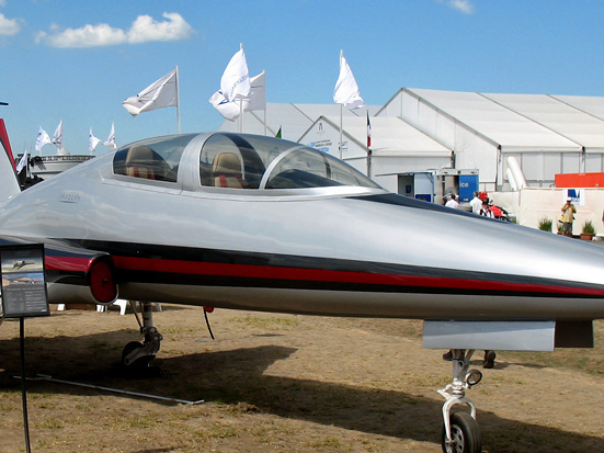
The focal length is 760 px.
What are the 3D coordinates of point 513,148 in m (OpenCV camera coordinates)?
(11.48, -4.22, 42.58)

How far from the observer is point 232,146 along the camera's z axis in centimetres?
686

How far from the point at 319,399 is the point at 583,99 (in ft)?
185

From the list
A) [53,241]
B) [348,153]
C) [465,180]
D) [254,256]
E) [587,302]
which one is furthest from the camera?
[348,153]

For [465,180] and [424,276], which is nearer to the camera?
[424,276]

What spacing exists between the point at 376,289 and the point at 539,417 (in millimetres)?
3155

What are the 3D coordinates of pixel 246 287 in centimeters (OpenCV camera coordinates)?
(-48, 52, 645)

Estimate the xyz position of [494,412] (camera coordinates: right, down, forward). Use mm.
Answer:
(1985, 1927, 7950)

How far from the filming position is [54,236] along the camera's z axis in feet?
26.0

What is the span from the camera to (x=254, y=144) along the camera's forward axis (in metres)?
6.82

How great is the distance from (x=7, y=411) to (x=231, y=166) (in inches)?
139

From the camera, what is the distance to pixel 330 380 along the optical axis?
371 inches

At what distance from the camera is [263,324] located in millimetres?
13824

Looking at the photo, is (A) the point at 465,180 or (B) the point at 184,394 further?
(A) the point at 465,180

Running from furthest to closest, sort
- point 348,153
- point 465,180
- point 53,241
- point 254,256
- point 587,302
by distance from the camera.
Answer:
point 348,153, point 465,180, point 53,241, point 254,256, point 587,302

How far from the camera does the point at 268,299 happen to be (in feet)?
21.1

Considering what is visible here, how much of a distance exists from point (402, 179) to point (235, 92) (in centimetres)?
1335

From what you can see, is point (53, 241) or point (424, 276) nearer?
point (424, 276)

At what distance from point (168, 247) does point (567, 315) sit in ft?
11.3

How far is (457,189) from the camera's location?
36882 millimetres

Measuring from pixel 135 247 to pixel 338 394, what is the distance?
303 centimetres

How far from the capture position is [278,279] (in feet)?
20.3

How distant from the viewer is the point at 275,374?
9722 mm
